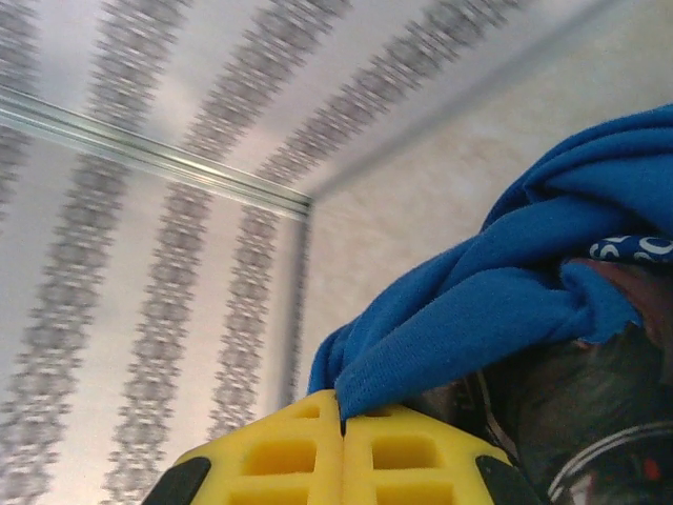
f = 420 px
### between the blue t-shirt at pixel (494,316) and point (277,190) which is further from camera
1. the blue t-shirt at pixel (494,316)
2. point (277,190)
2.

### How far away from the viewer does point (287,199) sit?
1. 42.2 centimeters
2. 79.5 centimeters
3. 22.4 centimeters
2.

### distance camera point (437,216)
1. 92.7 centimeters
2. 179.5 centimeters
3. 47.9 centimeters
3.

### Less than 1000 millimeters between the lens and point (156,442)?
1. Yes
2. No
1.

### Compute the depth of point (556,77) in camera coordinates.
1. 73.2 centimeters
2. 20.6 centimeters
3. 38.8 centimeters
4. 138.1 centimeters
3.

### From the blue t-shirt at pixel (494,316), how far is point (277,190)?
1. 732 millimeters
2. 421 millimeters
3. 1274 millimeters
1.

